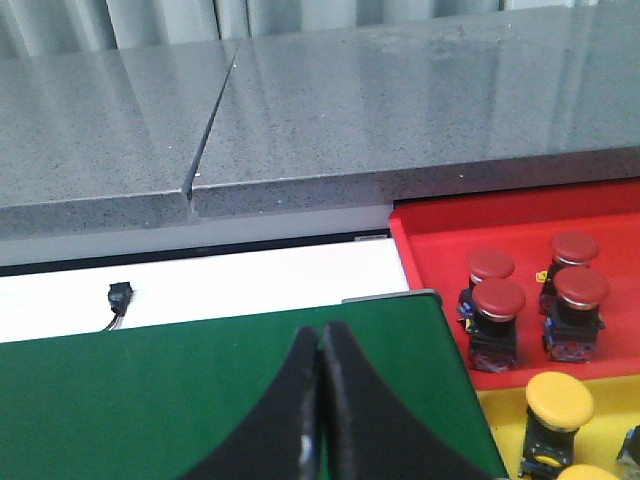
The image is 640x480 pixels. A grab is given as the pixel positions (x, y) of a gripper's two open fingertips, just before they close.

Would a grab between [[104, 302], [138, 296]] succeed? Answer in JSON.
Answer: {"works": true}

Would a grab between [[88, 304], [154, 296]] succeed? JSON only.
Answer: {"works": true}

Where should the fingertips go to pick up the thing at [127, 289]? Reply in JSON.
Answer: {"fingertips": [[100, 305], [142, 297]]}

